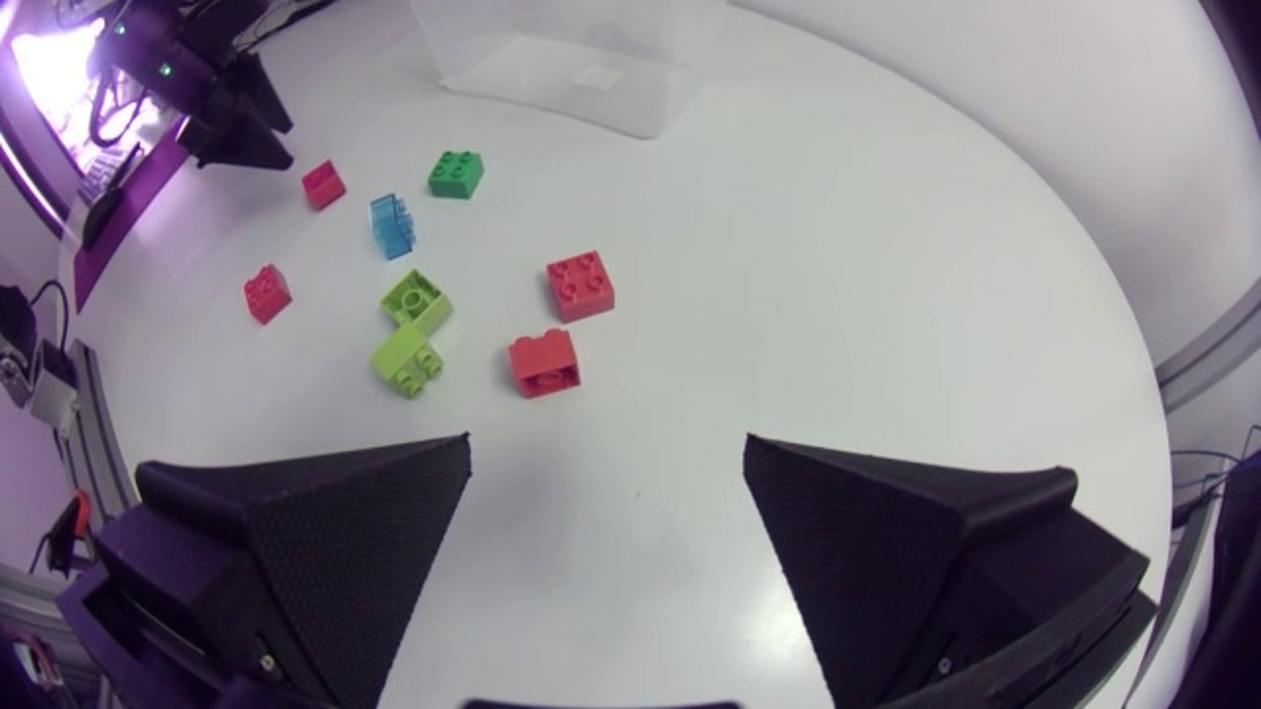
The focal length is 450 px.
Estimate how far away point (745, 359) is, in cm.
25.3
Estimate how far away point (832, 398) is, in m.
0.24
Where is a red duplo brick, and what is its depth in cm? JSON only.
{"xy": [544, 361], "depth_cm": 21.9}
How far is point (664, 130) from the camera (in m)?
0.34
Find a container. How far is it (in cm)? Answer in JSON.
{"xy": [597, 60], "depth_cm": 28.4}
